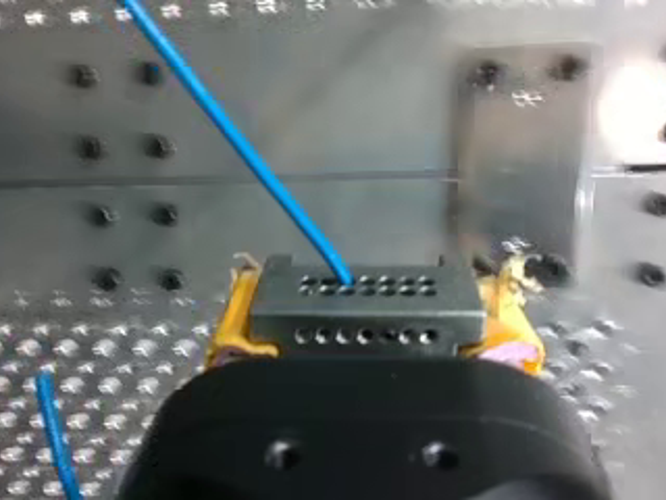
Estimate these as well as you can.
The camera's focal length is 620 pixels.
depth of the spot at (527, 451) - 0.070 m
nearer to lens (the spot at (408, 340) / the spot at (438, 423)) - the spot at (438, 423)
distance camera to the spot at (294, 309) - 0.117 m
